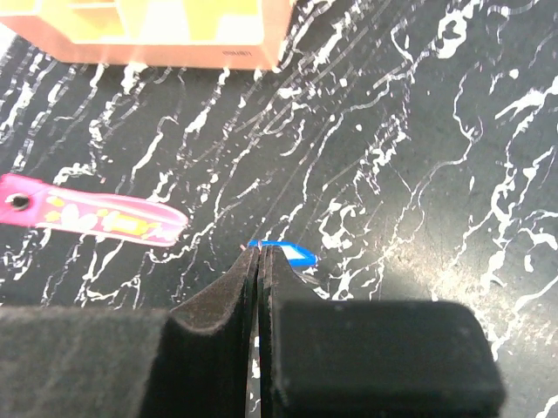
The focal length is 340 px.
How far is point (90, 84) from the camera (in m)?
0.433
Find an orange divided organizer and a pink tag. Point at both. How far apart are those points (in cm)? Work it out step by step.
Orange divided organizer: at (215, 30), depth ≈ 36.9 cm
Pink tag: at (31, 204), depth ≈ 13.5 cm
Offset in the image plane ≈ 19.7 cm
Depth offset = 36.9 - 13.5 = 23.4 cm
Straight-line distance = sqrt(offset in the image plane^2 + depth offset^2) = sqrt(19.7^2 + 23.4^2) = 30.6 cm
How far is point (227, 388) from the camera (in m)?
0.065
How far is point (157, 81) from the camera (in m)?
0.395
